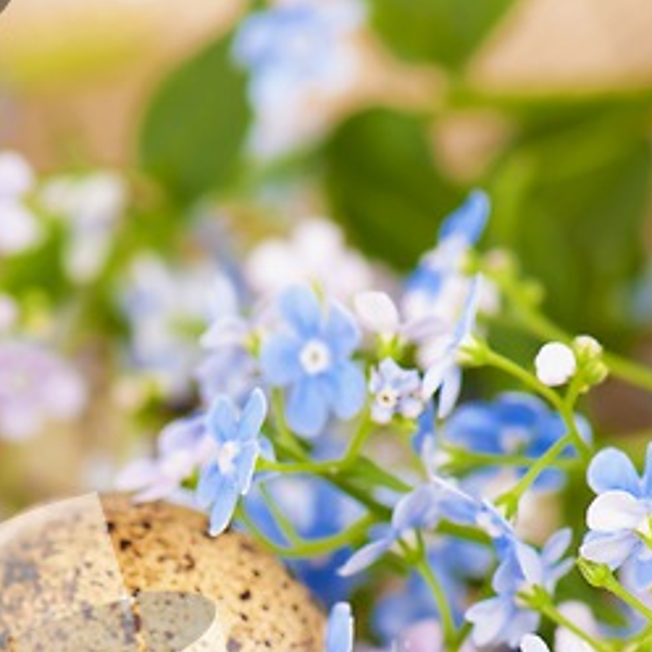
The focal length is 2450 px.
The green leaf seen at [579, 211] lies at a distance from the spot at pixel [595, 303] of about 10 mm.
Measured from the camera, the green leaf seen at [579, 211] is 265 mm away.
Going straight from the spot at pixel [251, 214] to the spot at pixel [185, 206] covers 34 mm.
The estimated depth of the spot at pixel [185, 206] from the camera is 252 mm.
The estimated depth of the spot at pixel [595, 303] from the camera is 267 mm.
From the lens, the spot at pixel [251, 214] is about 284 mm away.
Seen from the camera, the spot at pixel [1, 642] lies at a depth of 185 mm.
